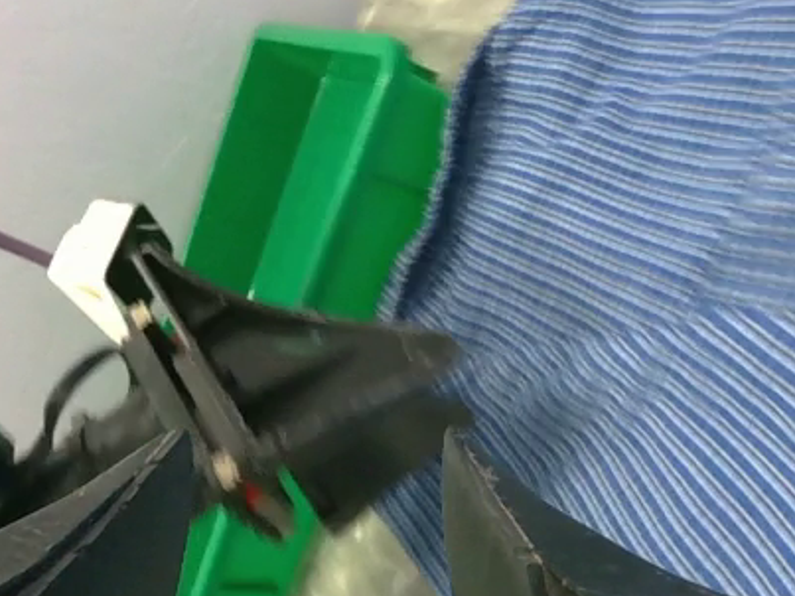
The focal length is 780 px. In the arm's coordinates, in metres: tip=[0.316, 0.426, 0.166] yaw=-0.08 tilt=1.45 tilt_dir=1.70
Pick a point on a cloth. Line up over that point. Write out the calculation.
Cloth: pixel (683, 251)
Going straight down, the gripper lands at: (764, 536)
Gap right in the picture: about -0.006 m
Gap up in the picture: about 0.096 m
Picture right, in the arm's axes = (cos(yaw), sin(yaw)) = (cos(-0.08), sin(-0.08)) = (0.997, -0.080)
Picture up, in the arm's axes = (-sin(yaw), cos(yaw)) = (0.080, 0.997)
Move = gap right * picture right + gap up * picture up = -0.006 * (0.997, -0.080) + 0.096 * (0.080, 0.997) = (0.002, 0.096) m
New position = tip + move = (0.316, 0.426) + (0.002, 0.096) = (0.318, 0.522) m
Distance to move = sqrt(0.002^2 + 0.096^2) = 0.096 m
Lined up before the move (within 0.02 m)? 0.096 >= 0.02, so no
